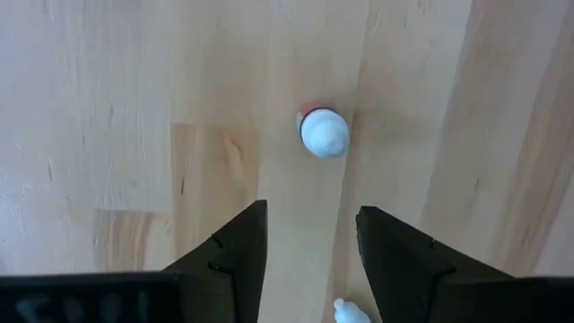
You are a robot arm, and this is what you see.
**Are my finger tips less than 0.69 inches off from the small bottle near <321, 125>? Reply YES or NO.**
NO.

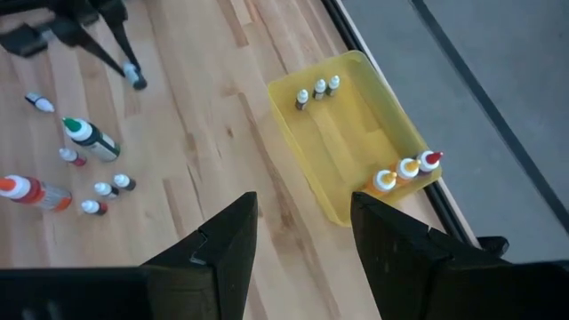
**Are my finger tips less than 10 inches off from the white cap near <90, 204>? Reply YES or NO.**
NO.

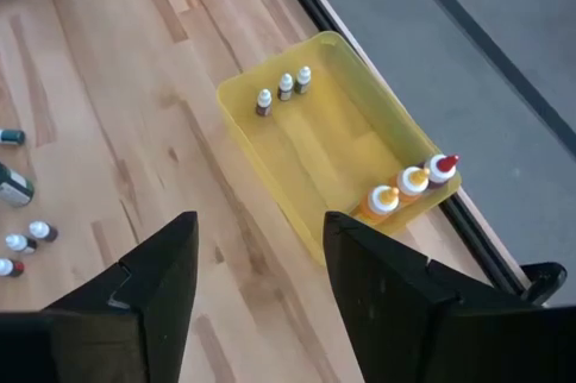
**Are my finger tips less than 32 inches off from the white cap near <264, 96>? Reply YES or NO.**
YES.

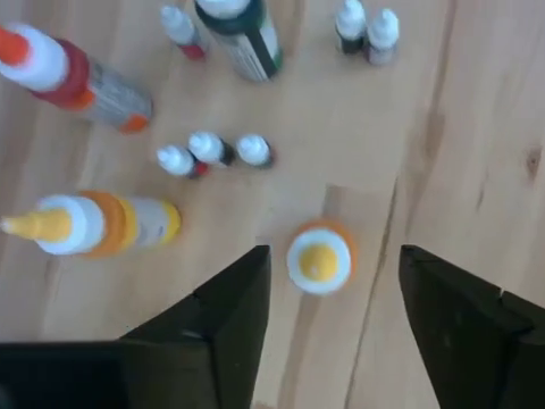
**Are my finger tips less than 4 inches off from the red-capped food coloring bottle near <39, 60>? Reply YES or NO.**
NO.

